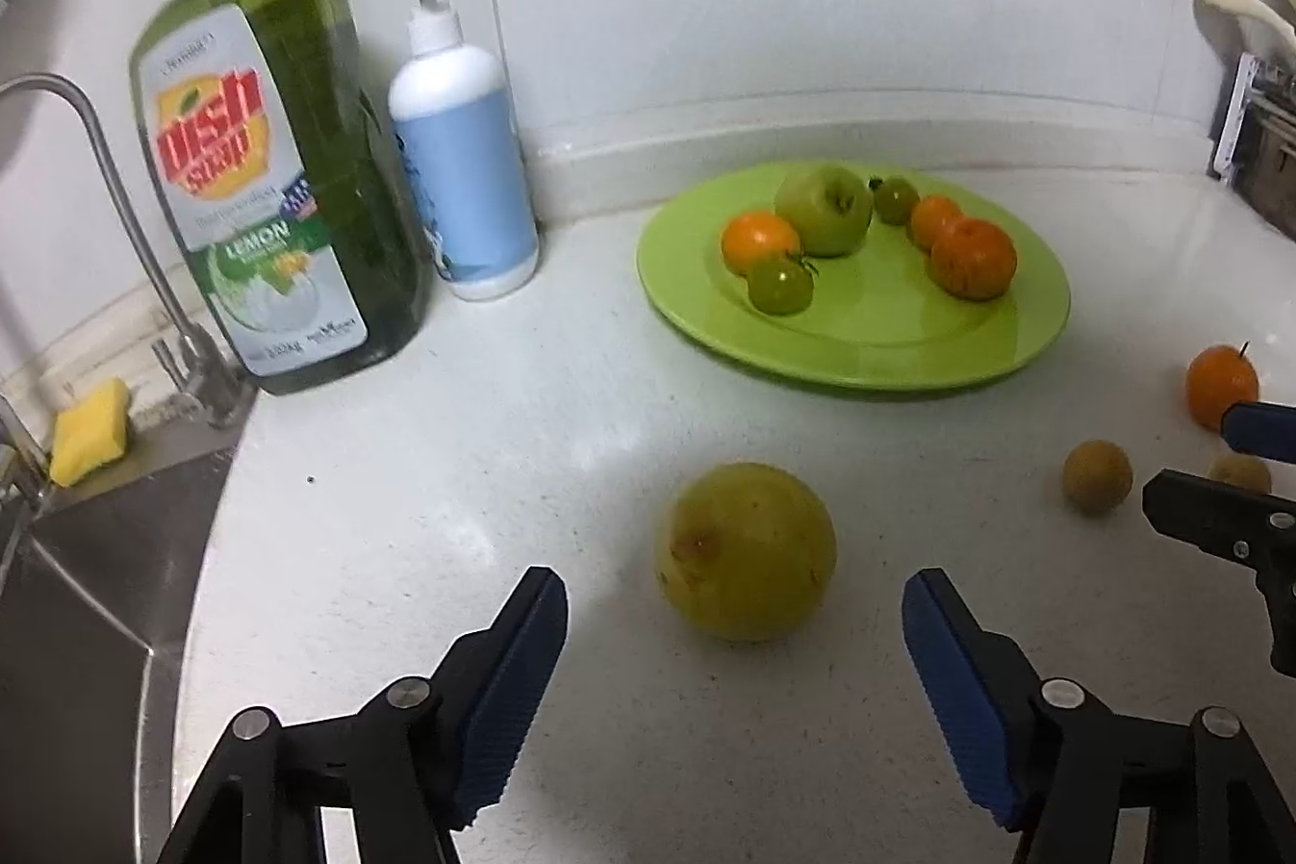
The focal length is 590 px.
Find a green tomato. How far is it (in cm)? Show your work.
Location: (780, 284)
Opposite edges: (748, 284), (813, 284)
Span in the image = 813 - 748 = 65 px
Actual span ≈ 2.9 cm
Depth = focal length * actual span / span in the image = 590 * 2.9 / 65 = 26.3 cm
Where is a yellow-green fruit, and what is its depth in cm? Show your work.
Location: (749, 541)
Opposite edges: (712, 634), (782, 470)
Span in the image = sqrt((782 - 712)^2 + (634 - 470)^2) = 178 px
Actual span ≈ 4.6 cm
Depth = focal length * actual span / span in the image = 590 * 4.6 / 178 = 15.2 cm
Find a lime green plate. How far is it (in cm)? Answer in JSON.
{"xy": [876, 328], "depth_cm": 26.2}
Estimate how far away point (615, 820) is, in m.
0.129
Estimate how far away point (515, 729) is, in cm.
8.1
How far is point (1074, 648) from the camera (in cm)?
15.5
